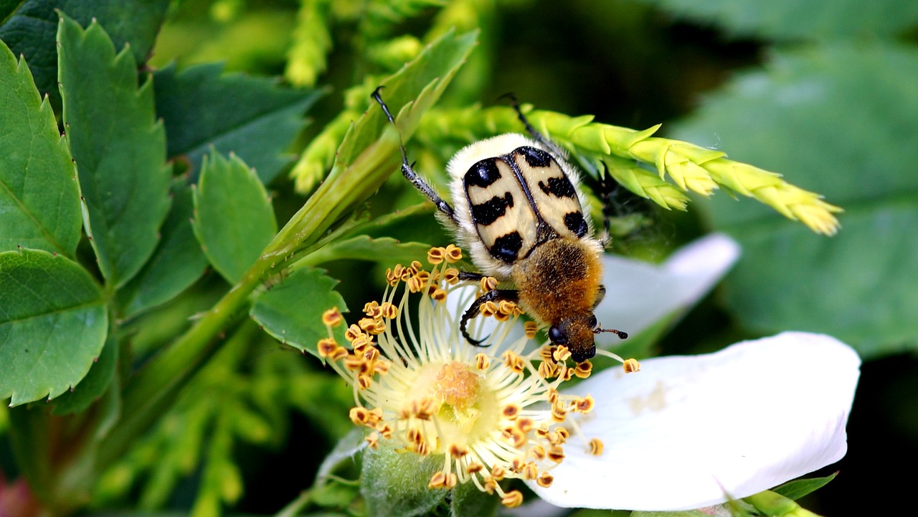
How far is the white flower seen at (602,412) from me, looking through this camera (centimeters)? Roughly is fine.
6 cm.
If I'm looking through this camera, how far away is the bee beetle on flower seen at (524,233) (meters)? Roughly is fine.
0.06 m.
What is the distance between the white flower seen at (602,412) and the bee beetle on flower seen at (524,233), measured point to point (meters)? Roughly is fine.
0.01 m.
